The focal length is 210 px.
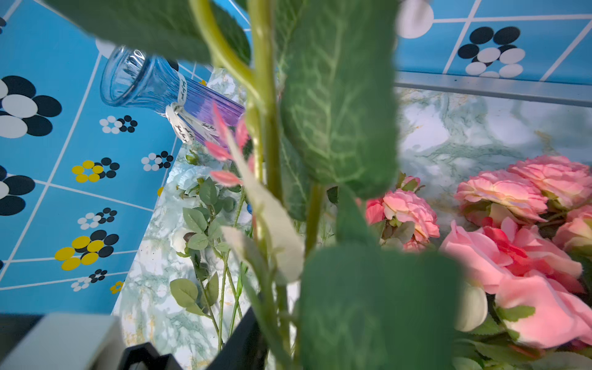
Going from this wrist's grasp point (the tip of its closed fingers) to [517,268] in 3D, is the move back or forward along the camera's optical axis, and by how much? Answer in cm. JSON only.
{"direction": "forward", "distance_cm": 9.3}

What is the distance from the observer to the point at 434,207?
0.29 metres

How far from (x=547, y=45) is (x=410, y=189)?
230mm

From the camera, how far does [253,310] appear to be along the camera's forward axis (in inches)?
2.85

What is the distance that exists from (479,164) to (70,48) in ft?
2.37

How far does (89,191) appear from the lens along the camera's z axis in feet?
1.54

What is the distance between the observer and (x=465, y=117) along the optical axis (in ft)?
0.98

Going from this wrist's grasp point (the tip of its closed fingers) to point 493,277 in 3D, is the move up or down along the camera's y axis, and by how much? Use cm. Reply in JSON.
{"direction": "down", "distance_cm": 2.9}

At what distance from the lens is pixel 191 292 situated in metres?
0.41

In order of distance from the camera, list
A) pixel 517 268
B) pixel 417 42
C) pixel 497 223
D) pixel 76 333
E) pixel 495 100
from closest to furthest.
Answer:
pixel 76 333 < pixel 517 268 < pixel 497 223 < pixel 495 100 < pixel 417 42

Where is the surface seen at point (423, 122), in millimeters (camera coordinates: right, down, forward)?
(178, -85, 319)

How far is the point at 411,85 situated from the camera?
34.3cm

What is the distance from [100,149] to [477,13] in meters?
0.72

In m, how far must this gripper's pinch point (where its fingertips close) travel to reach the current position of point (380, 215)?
0.19

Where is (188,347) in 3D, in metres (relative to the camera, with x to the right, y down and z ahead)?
(-0.222, 0.290, 0.385)

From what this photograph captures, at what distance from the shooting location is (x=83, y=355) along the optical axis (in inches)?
2.53

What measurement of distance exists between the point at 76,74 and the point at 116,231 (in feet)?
1.12

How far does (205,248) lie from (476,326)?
431 mm

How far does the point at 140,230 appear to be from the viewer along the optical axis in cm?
57.3

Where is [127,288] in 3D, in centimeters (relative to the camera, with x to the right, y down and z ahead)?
(-43.6, 24.3, 50.0)

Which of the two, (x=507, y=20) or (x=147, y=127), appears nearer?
(x=507, y=20)

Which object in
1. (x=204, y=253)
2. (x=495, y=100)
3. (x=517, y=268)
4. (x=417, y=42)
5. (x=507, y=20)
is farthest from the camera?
(x=204, y=253)

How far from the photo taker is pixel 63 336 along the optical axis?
6.7cm

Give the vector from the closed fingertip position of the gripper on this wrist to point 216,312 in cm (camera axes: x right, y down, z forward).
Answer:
(-16.8, 17.5, 28.5)

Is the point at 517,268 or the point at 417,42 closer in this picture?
the point at 517,268

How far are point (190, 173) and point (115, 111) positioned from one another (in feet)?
0.78
